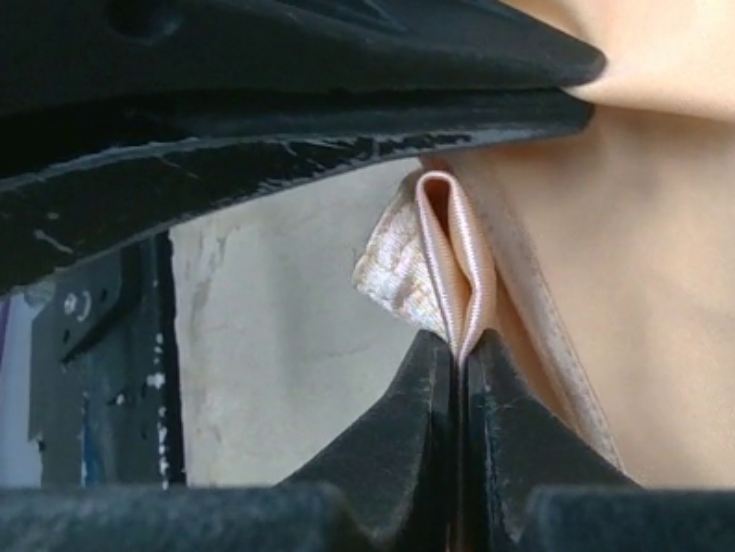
Camera distance of point (637,191)?
Estimated at 14.6 cm.
Which is nearer to us in this shot, point (598,41) or point (247,425)?
I'd say point (598,41).
How far away does point (4,195) sit from the point where this was shot?
Point (4,195) sits about 11.4 cm away.
